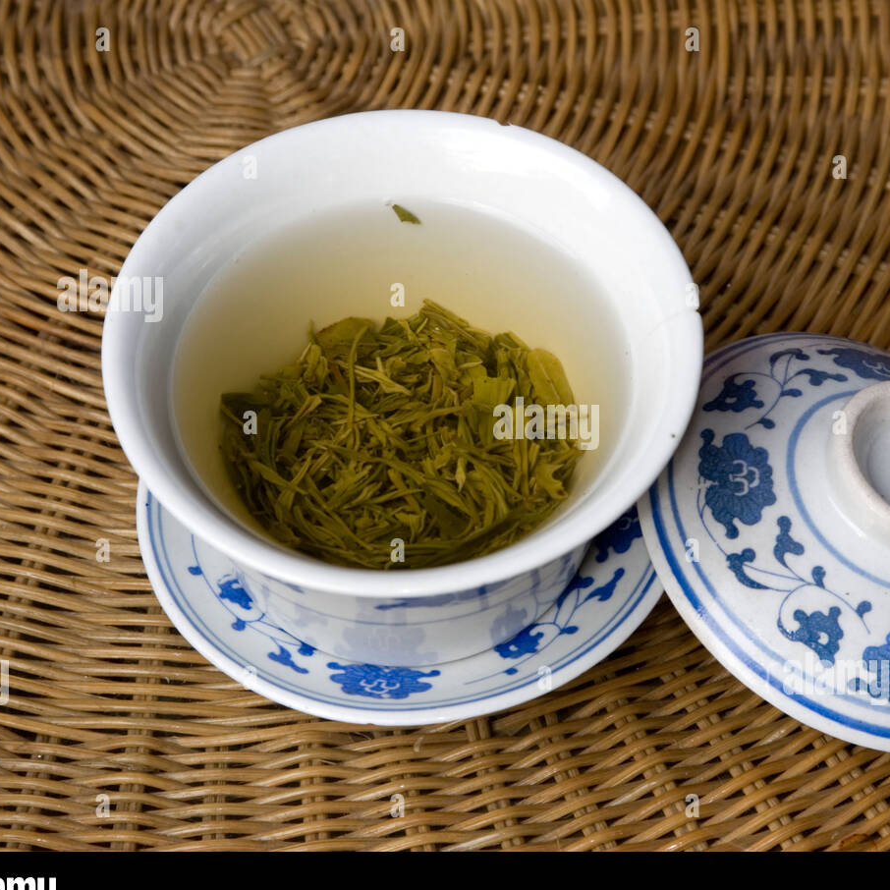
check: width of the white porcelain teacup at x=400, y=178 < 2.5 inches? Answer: no
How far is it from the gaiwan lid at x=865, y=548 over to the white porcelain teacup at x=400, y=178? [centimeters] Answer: 11.3 centimeters
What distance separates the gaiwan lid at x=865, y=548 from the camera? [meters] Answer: 0.307 meters
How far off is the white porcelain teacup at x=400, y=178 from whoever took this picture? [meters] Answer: 0.329 meters
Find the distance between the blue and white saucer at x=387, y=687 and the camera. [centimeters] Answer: 31.4 centimeters
